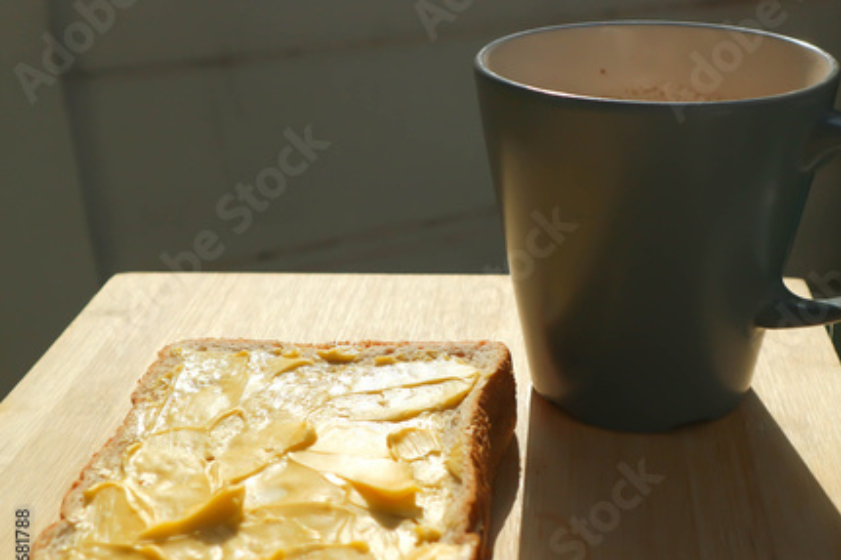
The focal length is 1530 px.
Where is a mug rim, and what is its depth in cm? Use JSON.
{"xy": [654, 102], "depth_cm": 36.1}
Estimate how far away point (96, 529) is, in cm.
34.8
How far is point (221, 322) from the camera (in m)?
0.47
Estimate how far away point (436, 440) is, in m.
0.38
